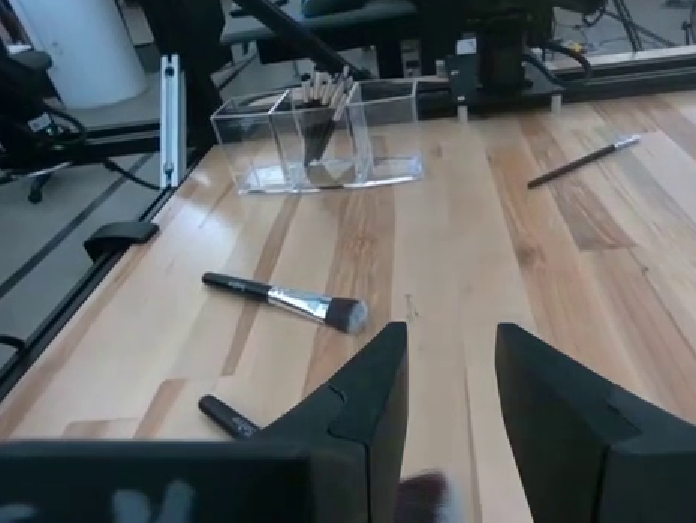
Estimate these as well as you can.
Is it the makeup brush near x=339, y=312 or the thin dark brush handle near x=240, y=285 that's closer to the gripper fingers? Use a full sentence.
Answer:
Of the thin dark brush handle near x=240, y=285 and the makeup brush near x=339, y=312, the fingertips are closer to the makeup brush.
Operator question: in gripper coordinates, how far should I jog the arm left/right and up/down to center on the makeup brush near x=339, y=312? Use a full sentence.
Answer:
The in-plane displacement from the gripper axis to the makeup brush near x=339, y=312 amounts to 52 mm left and 81 mm down.
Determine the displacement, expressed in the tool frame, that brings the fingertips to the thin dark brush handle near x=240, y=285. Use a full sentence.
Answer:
The TCP reaches the thin dark brush handle near x=240, y=285 after a tool-frame translation of 125 mm left, 81 mm down and 211 mm forward.
